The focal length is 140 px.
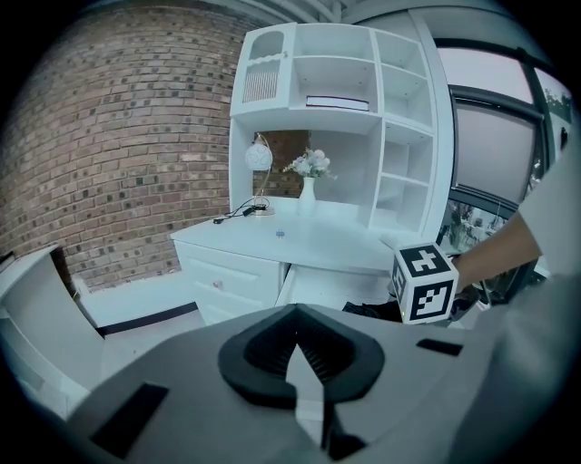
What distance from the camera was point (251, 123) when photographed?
61.6 cm

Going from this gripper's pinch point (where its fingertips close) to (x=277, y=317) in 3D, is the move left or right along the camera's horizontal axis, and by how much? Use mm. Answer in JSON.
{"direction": "left", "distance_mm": 18}

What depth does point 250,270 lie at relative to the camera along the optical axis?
0.338 metres

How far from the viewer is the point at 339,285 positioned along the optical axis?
35.1cm

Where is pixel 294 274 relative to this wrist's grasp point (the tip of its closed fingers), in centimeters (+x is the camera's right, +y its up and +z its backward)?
(-0.5, -4.7, -22.7)

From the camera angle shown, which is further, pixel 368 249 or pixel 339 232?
pixel 339 232

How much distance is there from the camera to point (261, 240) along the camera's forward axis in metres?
0.389

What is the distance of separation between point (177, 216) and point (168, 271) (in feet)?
1.294

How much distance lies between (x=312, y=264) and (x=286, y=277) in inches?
3.28

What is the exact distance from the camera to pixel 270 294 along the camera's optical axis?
35.4 cm

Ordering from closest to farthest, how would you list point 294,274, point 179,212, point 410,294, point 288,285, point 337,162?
point 410,294 → point 288,285 → point 294,274 → point 179,212 → point 337,162

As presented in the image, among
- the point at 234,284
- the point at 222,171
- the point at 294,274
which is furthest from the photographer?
the point at 222,171

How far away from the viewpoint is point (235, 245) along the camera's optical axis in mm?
351

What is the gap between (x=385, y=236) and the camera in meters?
0.426

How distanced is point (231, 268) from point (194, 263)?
0.505 feet

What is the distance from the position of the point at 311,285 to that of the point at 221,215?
0.802m

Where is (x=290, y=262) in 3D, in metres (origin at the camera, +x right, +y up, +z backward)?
(-0.008, -0.064, -0.307)

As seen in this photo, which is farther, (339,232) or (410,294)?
(339,232)

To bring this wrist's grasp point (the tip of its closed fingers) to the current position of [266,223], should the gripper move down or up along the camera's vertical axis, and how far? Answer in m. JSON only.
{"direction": "up", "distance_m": 0.099}

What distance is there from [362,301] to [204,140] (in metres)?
1.106

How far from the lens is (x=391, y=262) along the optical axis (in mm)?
307

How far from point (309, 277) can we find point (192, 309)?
3.415 feet

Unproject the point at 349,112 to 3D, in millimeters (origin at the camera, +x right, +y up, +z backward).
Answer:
(233, 512, -438)

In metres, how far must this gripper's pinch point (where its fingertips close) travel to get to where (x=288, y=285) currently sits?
0.197

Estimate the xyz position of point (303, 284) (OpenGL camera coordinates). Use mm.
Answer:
(29, -142, -375)

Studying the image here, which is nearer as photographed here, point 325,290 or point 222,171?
point 325,290

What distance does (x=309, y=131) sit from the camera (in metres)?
1.110
